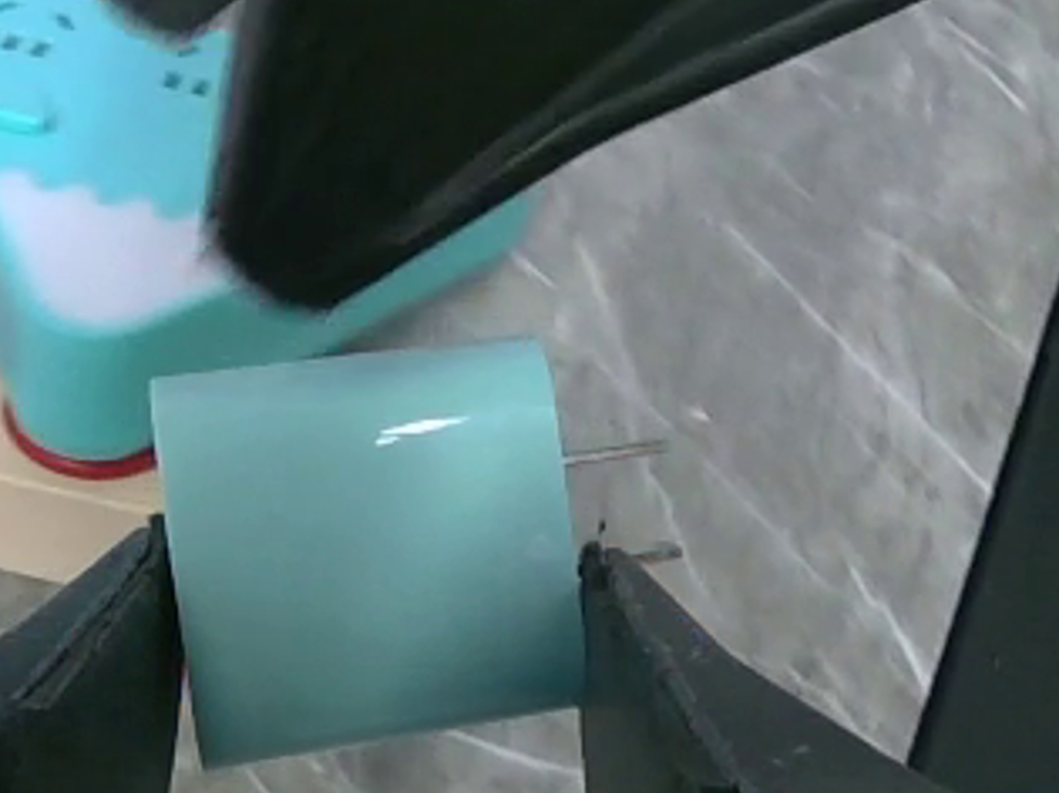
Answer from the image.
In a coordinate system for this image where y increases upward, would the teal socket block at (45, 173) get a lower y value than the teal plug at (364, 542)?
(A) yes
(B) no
(B)
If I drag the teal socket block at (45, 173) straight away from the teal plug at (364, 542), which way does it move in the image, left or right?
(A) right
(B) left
(B)
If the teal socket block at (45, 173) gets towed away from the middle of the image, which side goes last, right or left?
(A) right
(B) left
(A)
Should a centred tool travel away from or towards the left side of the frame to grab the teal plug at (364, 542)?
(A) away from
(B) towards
(B)
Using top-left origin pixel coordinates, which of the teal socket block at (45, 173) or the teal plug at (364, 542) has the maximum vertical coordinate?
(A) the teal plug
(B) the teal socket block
(A)
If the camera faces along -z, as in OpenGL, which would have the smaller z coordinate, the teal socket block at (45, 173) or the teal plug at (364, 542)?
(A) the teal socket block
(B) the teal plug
(A)
